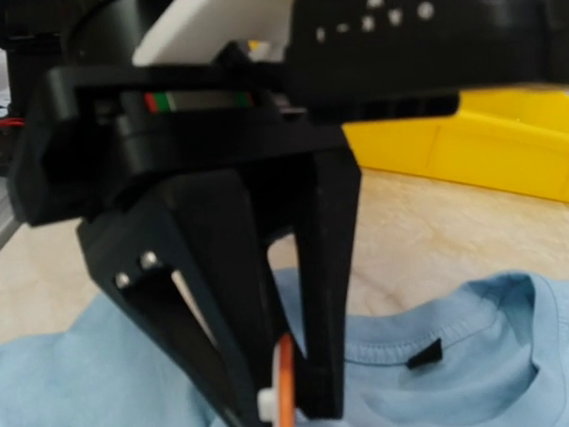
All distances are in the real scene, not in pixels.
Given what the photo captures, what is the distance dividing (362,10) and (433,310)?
197mm

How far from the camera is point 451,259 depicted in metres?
0.290

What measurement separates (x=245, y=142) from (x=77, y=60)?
0.062 metres

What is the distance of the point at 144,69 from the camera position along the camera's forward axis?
0.353 feet

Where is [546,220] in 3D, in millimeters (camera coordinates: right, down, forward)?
(207, 6, 351)

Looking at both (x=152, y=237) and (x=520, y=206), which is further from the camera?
(x=520, y=206)

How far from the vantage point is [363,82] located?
0.073 metres

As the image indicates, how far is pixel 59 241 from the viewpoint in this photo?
10.05 inches

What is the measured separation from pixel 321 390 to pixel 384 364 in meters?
0.079

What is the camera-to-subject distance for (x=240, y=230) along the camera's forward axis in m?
0.110

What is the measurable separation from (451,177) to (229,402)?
30.3cm

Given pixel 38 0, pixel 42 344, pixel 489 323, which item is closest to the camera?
pixel 42 344

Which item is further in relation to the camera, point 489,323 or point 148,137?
point 489,323

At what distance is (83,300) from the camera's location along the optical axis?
0.219 metres

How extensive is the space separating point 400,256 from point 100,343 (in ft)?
0.581

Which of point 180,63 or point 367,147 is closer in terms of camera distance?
point 180,63

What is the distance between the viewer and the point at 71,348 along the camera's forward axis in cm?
19.0

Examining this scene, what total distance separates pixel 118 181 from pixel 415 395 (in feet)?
0.502

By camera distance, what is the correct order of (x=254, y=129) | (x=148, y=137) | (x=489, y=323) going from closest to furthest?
(x=148, y=137) → (x=254, y=129) → (x=489, y=323)

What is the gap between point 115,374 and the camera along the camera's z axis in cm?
18.3

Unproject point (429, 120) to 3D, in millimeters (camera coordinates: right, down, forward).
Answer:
(107, -69, 345)

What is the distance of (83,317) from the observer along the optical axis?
0.679 ft

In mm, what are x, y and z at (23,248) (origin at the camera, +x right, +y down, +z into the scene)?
(-145, 20, 245)
